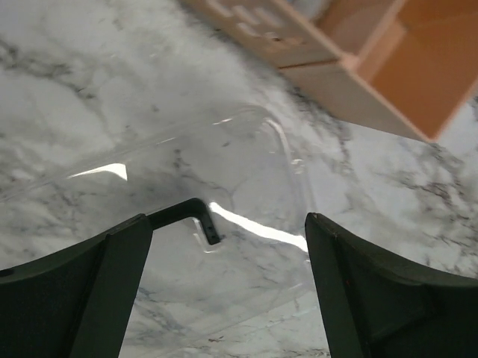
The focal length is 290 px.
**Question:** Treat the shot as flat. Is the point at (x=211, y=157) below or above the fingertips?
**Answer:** above

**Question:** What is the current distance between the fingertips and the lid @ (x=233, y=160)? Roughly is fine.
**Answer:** 81mm

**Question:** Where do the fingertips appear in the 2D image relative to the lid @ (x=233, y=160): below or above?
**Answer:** below

